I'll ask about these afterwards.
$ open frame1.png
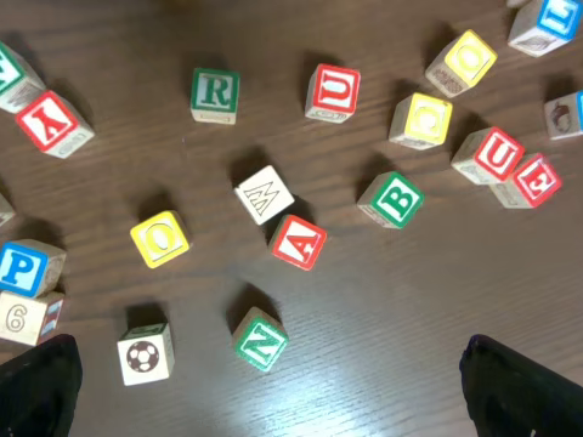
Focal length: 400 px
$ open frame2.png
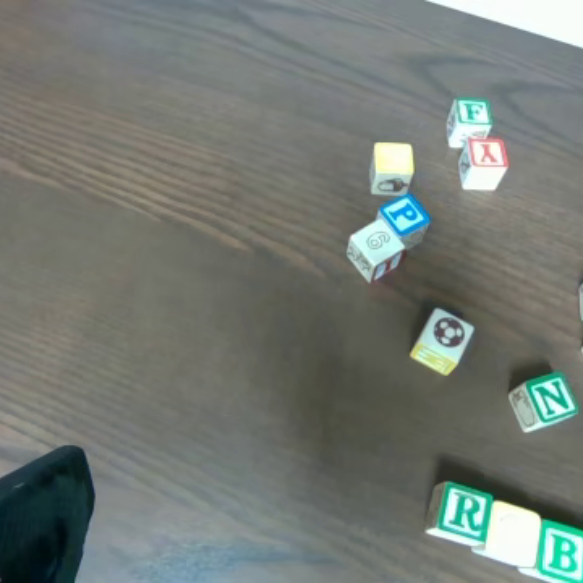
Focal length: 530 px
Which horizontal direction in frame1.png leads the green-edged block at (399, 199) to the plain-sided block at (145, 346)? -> left
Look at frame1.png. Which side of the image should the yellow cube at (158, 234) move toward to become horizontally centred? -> right
